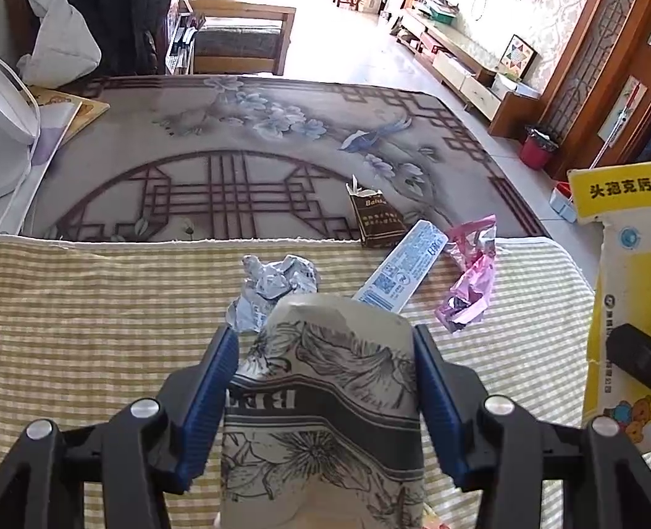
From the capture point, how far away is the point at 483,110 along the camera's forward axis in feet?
8.115

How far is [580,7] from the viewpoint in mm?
1743

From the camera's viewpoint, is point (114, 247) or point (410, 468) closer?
point (410, 468)

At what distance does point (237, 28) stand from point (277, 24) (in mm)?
230

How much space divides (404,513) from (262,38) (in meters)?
2.070

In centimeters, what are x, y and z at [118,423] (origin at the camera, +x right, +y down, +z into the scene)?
(-4.5, 3.6, 7.0)

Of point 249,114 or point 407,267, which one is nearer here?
point 407,267

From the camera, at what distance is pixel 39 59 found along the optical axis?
39.9cm

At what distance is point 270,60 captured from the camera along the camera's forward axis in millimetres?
1822

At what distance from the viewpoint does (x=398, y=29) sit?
133.93 inches

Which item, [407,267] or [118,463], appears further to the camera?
[407,267]

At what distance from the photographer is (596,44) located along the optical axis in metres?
1.684

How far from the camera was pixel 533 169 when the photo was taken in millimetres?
2273

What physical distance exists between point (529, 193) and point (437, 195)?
194.4 centimetres

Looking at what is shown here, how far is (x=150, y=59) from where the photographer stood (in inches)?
26.33

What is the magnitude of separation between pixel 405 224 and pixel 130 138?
1.219 ft

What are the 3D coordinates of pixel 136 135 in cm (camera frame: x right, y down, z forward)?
(-25.4, -16.9, 44.3)
